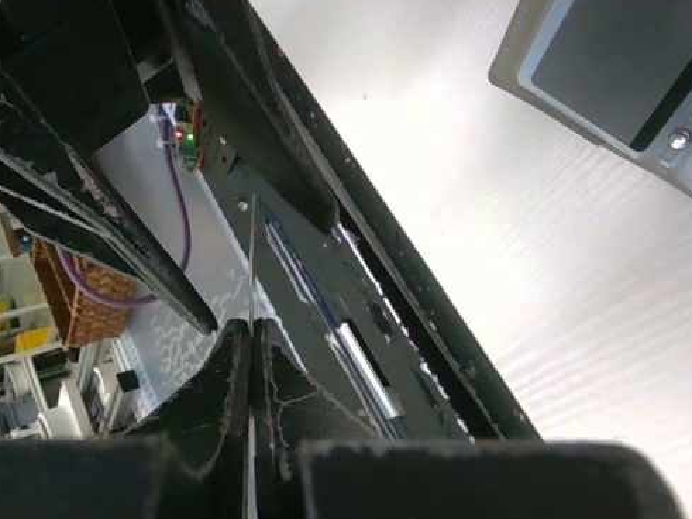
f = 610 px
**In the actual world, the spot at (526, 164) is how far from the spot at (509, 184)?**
about 0.013 m

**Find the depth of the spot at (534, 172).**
about 0.292 m

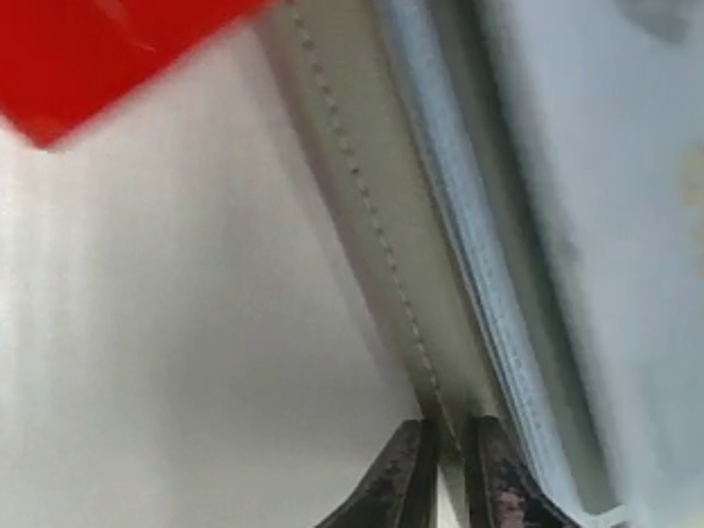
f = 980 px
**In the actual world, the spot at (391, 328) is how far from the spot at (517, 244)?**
about 0.024 m

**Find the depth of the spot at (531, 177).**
about 0.124 m

